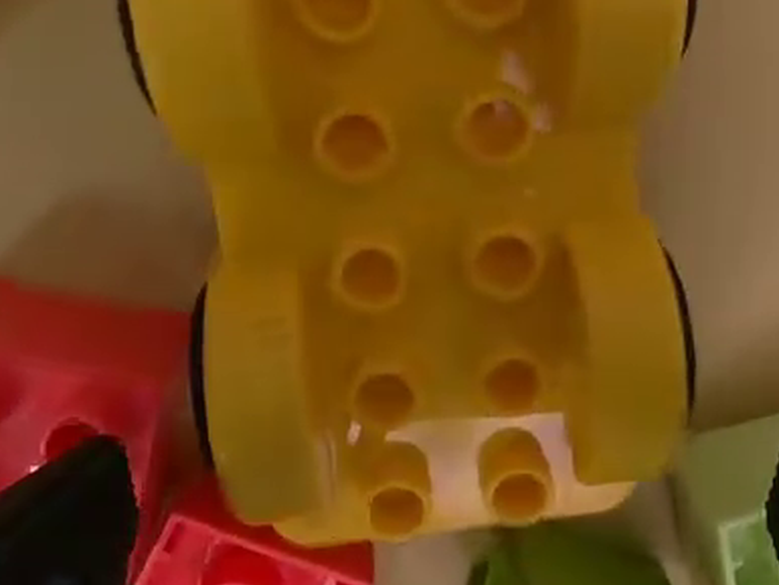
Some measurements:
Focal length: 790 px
Q1. How much farther forward along the tool axis is the pale green block at <735, 468> than the fingertips? Measure in cm.
A1. 1.9

Q2. Would the tool's pointing direction hit within 3 centimetres of the pale green block at <735, 468>? (Y/N)
A2. N

